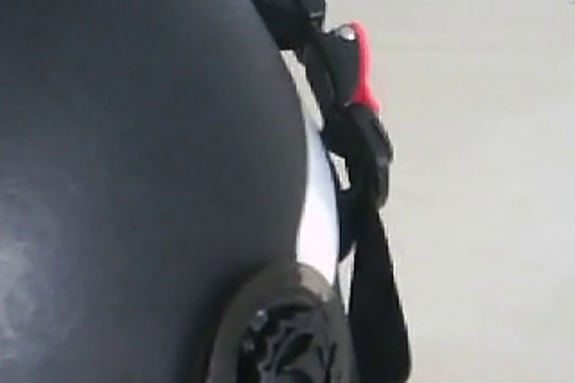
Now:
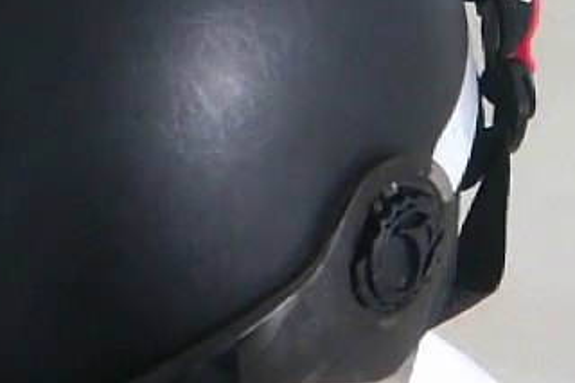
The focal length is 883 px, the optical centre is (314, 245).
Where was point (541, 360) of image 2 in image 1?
out of view
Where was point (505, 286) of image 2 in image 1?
[440, 355]
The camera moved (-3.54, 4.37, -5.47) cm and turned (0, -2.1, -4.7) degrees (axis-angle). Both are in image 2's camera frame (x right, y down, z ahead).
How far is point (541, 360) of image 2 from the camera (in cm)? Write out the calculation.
In image 1: out of view, so can't triangulate
Depth ≈ 51.8 cm
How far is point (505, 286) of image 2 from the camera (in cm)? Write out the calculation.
In image 1: (440, 355)
Lens distortion: small
Corrected for the turn = (440, 355) rotated by (0, 2.1, 4.7) degrees = (464, 367)
Disparity in y = 367 − 286 = 81 px
Pixels from centre = 367 − 245 = 122 px
Depth = (focal length × move down − pixels from centre × move ahead) / disparity = (883 × 4.37 − 122 × (-5.47)) / 81 = (3858.71 − (-667.34)) / 81 = 4526.05 / 81 = 55.9 cm
